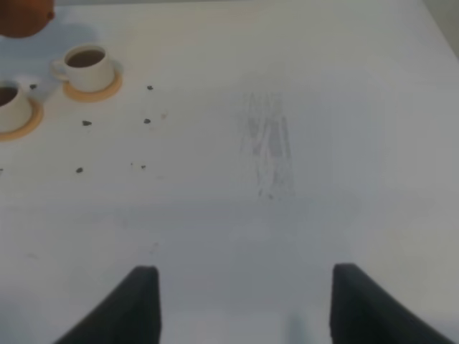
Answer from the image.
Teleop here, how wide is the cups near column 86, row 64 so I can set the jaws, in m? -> Approximately 0.065 m
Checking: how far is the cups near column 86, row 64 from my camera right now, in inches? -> Approximately 21.4 in
